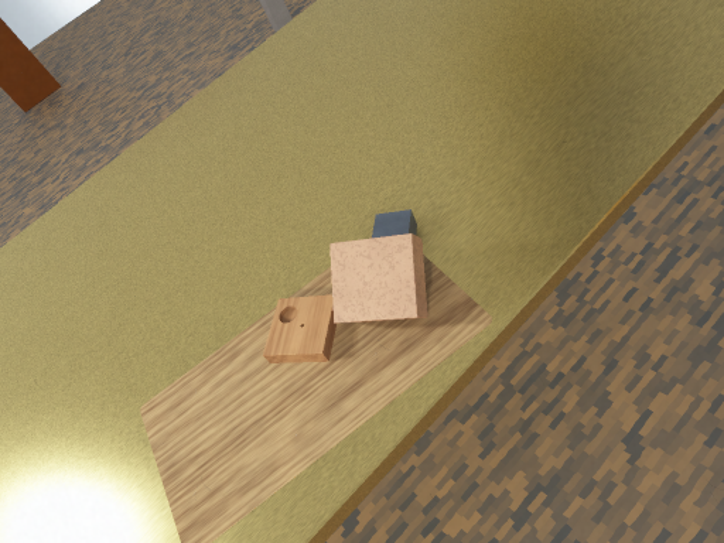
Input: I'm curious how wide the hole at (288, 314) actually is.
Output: 0.024 m
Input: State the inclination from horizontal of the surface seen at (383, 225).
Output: 0°
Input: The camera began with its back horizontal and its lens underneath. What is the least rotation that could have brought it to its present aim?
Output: 43°
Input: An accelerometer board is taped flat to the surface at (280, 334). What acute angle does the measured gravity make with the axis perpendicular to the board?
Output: 0°
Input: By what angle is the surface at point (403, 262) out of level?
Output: 32°
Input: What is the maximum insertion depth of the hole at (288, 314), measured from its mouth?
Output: 0.008 m
